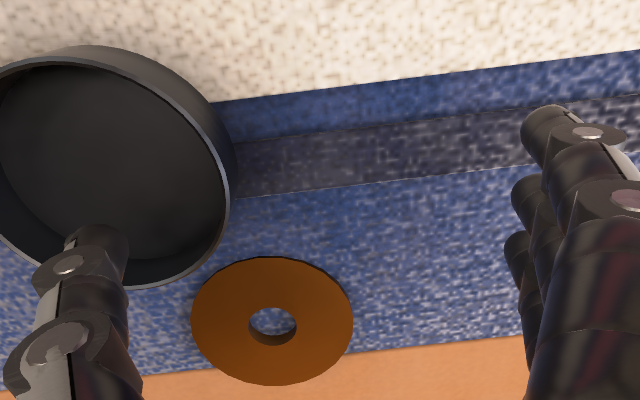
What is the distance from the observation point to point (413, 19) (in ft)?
0.523

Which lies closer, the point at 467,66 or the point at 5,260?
the point at 467,66

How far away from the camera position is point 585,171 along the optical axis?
0.268 feet

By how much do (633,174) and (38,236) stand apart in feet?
0.752

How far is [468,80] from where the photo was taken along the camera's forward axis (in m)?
0.177

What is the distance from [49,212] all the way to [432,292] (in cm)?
21.4

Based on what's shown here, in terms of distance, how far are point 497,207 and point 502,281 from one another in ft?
0.181

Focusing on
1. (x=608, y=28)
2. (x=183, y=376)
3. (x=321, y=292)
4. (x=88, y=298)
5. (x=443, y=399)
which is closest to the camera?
(x=88, y=298)

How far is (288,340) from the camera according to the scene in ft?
0.808

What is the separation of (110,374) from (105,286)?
0.034m

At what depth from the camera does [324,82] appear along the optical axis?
171mm

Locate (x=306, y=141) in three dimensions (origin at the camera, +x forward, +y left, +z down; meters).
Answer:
(0.184, 0.006, -0.027)

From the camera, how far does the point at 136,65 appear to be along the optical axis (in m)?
0.150

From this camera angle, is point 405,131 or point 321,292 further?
point 321,292

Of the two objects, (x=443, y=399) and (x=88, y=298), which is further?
(x=443, y=399)

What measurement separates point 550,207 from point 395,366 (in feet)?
0.647

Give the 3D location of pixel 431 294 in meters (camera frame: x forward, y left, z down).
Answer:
(0.242, -0.069, 0.058)

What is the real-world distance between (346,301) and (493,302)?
0.311 ft

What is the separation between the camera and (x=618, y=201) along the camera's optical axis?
6.9 cm

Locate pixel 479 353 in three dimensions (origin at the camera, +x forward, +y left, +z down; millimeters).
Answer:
(268, -109, 105)

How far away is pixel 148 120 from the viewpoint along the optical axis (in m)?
0.172

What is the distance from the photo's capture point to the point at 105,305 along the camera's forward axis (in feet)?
0.325

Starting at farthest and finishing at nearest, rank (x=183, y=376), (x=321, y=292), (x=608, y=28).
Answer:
(x=183, y=376)
(x=321, y=292)
(x=608, y=28)
